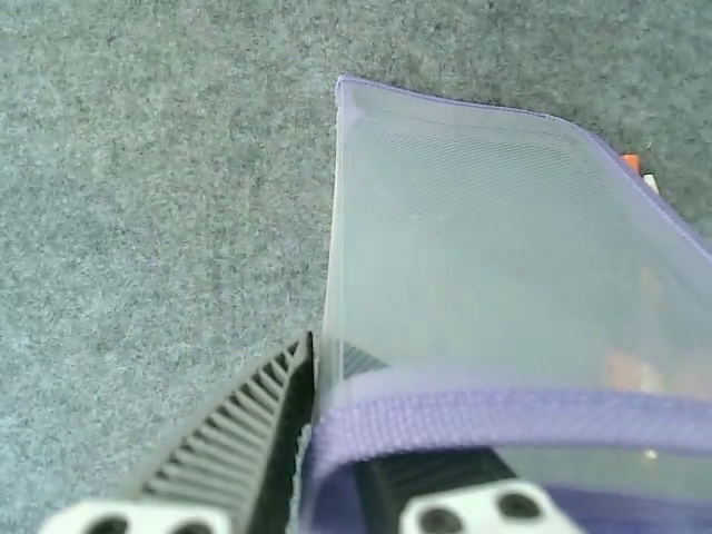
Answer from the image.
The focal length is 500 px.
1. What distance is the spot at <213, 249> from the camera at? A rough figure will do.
270 millimetres
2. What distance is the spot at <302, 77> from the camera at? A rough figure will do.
268 millimetres
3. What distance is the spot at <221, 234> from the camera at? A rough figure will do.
270 millimetres
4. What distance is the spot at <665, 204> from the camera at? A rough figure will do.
255 millimetres
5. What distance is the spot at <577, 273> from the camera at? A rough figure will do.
228 millimetres
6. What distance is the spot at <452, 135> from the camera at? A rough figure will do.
249 millimetres
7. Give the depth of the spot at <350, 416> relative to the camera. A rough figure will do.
92 millimetres
